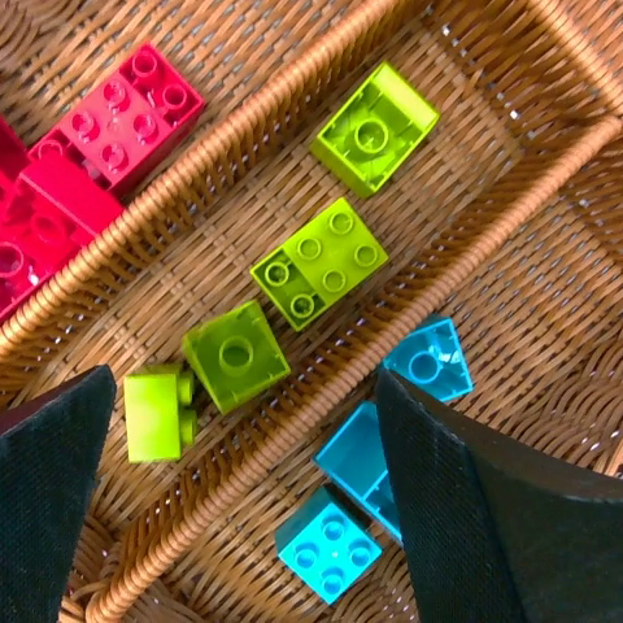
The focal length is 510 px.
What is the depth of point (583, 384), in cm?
22.2
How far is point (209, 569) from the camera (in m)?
0.22
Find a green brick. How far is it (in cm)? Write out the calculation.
Location: (384, 120)
Opposite edges: (336, 173), (414, 89)
Span in pixels = sqrt((414 - 336)^2 + (173 - 89)^2) = 115 px
Physical span ≈ 4.4 cm
Depth = focal length * physical span / span in pixels = 510 * 4.4 / 115 = 19.5 cm
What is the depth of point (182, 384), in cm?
19.2
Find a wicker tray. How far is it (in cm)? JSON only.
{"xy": [563, 236], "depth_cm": 23.0}
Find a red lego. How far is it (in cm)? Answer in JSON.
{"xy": [133, 120], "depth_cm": 19.0}
